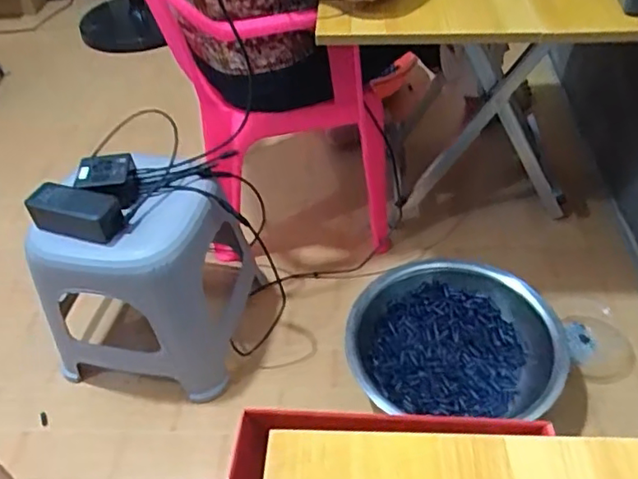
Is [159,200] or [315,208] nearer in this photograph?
[159,200]

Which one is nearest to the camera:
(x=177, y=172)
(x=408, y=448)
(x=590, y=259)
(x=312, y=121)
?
(x=408, y=448)

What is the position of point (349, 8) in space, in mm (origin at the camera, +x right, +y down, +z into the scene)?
(44, -325, 839)

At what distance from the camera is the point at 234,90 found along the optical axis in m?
1.035

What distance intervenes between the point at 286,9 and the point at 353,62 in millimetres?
144

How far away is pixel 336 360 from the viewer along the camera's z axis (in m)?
1.088

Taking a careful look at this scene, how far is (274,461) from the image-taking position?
392mm

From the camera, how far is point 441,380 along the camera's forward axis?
3.197ft

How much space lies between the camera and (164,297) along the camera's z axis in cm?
90.6

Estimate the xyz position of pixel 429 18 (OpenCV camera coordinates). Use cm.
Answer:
(16.5, -33.0, 89.0)

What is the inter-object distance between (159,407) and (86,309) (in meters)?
0.299

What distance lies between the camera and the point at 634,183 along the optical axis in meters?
1.200

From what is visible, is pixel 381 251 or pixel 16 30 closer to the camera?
pixel 381 251

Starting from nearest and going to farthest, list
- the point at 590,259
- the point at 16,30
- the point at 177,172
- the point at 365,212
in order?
the point at 177,172, the point at 590,259, the point at 365,212, the point at 16,30

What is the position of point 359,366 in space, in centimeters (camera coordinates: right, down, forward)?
(6.6, 20.7, 96.8)

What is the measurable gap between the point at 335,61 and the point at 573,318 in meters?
0.629

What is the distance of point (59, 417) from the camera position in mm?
1021

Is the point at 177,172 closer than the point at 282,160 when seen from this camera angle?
Yes

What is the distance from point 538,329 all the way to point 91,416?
77.3cm

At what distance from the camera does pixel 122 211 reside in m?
0.887

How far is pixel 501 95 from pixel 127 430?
85.5 centimetres

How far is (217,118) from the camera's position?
1136mm

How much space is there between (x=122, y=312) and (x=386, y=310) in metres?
0.524
